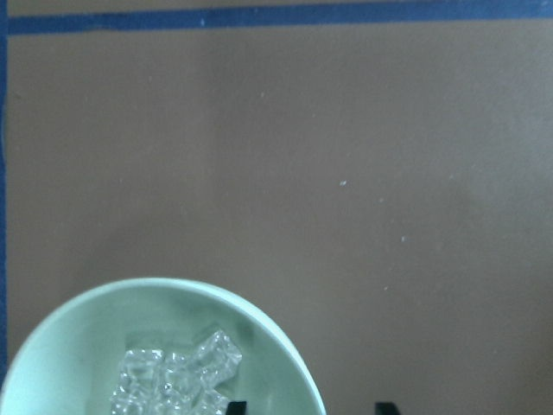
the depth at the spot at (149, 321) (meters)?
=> 0.197 m
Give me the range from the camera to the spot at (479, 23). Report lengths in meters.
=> 0.191 m
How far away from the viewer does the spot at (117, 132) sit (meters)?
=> 0.210 m
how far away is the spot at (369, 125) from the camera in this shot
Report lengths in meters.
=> 0.197 m
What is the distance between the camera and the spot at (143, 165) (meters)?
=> 0.209 m
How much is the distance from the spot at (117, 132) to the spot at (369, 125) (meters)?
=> 0.130 m
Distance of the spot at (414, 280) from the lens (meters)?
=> 0.197 m
